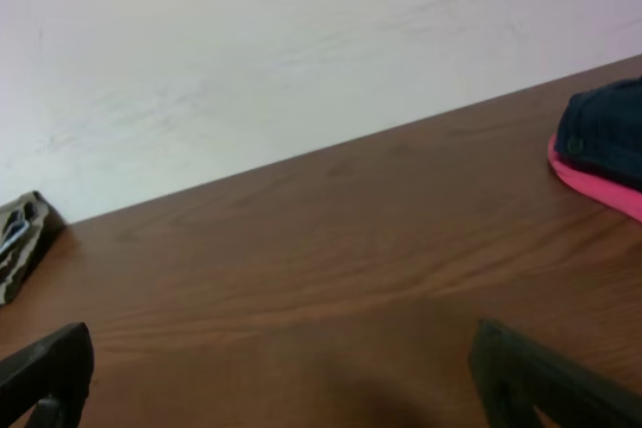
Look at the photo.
Q1. Distance from the end of the fingers to the navy garment seen at column 608, row 146, please.
A1. Approximately 0.342 metres

Q2. How far forward of the tool tip is the cloth seen at column 618, row 196, along the tool axis?
A2. Approximately 0.216 metres

Q3. Compute the lateral displacement of the cloth seen at column 618, row 196 from the center of the fingertips.
A3. Right 0.273 metres

